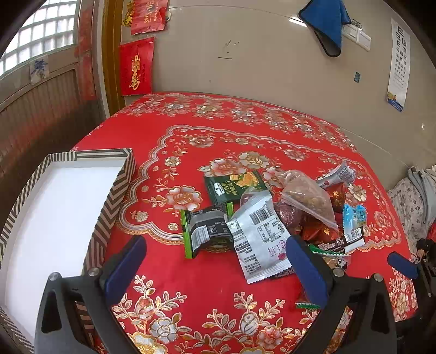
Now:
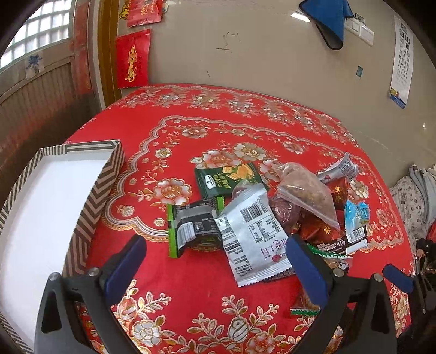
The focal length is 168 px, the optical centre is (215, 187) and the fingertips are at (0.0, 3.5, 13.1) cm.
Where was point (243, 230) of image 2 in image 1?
[252, 232]
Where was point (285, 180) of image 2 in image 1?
[288, 186]
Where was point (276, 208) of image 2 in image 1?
[280, 211]
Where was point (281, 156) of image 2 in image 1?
[283, 163]
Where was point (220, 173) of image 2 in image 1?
[228, 180]
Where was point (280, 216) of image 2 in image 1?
[284, 218]
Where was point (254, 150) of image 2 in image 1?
[258, 158]
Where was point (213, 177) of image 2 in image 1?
[221, 185]
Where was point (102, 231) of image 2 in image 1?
[116, 235]
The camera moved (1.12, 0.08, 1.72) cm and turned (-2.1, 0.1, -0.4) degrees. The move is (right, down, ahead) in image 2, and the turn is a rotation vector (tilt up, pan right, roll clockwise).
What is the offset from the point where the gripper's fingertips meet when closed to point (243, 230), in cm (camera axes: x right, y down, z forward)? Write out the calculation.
In image 1: (252, 232)
Lens distortion: small
Corrected for the turn = (252, 232) rotated by (2.1, -0.1, 0.4) degrees = (251, 226)
Shift in x = 251 - 243 = 8 px, too small to triangulate
Estimated depth ~ 13.7 cm
Right of the camera ~ 2.3 cm
Down from the camera ~ 3.7 cm
From the fingertips = (right, down, depth) - fingertips = (2.3, 3.7, 13.7) - (0.0, 3.5, 13.1) = (2.3, 0.2, 0.6) cm
Between the fingers? maybe
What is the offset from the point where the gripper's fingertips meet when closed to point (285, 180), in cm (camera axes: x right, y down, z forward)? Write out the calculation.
In image 1: (288, 186)
Lens distortion: small
Corrected for the turn = (288, 186) rotated by (2.1, -0.1, 0.4) degrees = (288, 180)
Shift in x = 288 - 285 = 3 px, too small to triangulate
Estimated depth ~ 16.8 cm
Right of the camera ~ 7.5 cm
Down from the camera ~ -0.8 cm
From the fingertips = (right, down, depth) - fingertips = (7.5, -0.8, 16.8) - (0.0, 3.5, 13.1) = (7.5, -4.3, 3.7) cm
Between the fingers? no
